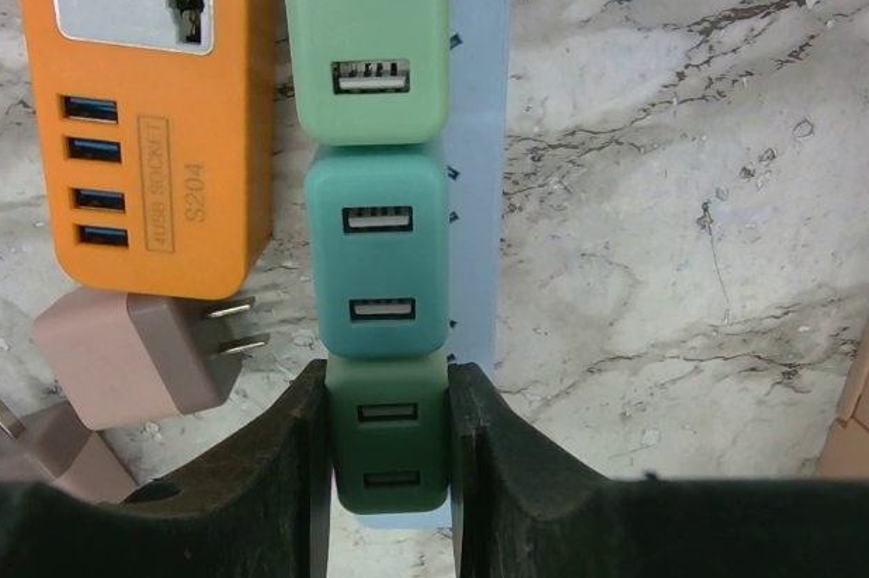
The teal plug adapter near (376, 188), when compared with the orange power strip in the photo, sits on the right.
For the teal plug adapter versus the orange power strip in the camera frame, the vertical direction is down.
